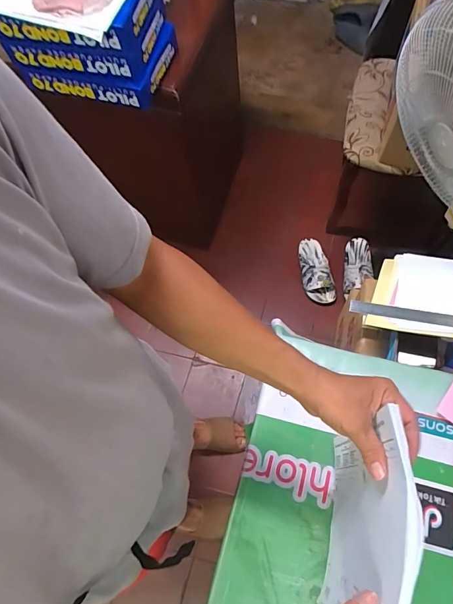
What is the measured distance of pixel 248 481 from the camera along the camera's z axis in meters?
0.573

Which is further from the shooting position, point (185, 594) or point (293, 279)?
point (293, 279)

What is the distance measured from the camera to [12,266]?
22.5 cm

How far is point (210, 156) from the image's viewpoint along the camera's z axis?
1.189 meters

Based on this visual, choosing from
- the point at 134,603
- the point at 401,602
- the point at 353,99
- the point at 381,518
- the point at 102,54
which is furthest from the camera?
the point at 353,99

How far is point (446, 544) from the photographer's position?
20.08 inches

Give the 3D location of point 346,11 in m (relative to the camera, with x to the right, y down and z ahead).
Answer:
(0.715, -1.672, 2.298)

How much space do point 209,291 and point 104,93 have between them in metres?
0.683

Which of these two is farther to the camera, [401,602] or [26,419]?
[401,602]

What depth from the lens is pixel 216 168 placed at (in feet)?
3.975

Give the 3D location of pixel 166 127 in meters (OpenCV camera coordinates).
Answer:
(-0.160, -0.486, 1.149)

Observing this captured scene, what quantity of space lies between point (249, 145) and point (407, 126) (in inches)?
42.99

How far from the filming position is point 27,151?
0.245 metres

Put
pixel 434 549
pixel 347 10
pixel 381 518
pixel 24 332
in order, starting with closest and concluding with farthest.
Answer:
pixel 24 332
pixel 381 518
pixel 434 549
pixel 347 10

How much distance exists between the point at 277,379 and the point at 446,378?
1.290 feet

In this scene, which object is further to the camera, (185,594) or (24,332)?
(185,594)

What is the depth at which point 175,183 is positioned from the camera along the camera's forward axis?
1274 mm

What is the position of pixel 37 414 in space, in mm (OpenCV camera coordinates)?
(-110, 68, 235)

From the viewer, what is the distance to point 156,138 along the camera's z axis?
117.8 cm

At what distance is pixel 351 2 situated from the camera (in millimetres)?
2273

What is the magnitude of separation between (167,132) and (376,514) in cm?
110.4

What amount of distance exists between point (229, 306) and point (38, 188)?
20.6cm

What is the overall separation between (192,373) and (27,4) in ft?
3.522
